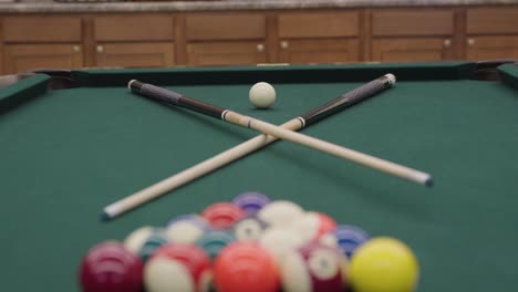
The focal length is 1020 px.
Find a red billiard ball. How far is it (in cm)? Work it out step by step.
Position in the image: (223, 215)
Edges: (201, 216), (246, 214)
Size in the image = √((246 - 201)² + (216 - 214)²) = 45 px
Real size ≈ 6.0 cm
Distance from the camera = focal length · real size / size in the image = 1020 · 6.0 / 45 = 136.0 cm
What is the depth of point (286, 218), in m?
1.370
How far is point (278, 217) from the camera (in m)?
1.373
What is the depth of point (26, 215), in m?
1.504
